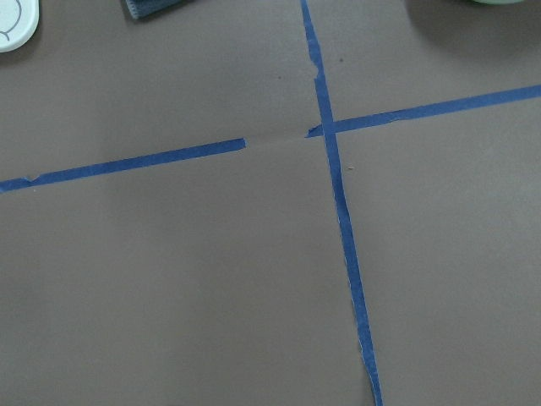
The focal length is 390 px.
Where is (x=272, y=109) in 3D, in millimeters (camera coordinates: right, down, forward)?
(1, -80, 337)

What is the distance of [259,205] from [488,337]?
0.689ft

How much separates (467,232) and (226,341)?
21.6 cm

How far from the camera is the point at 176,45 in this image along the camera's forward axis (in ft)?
1.144

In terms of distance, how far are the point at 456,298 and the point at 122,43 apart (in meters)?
0.360

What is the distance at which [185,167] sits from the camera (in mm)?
338

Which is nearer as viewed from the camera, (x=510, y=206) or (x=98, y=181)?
(x=510, y=206)

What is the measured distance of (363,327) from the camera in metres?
0.315

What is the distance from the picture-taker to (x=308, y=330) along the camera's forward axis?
0.318 meters

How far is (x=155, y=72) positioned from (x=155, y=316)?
21.3 cm

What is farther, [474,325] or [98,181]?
[98,181]

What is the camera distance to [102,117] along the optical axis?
347 mm

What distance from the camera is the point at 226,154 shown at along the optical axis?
336mm

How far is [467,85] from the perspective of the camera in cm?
32.7

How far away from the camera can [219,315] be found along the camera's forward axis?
0.324 meters

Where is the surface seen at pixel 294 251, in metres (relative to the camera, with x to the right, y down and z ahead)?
(0.019, 0.041, 0.325)

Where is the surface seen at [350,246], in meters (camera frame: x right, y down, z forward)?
(0.065, 0.037, 0.322)

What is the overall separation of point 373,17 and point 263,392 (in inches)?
12.94

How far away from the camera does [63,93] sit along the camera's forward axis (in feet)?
1.155

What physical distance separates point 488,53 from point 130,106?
0.310 meters
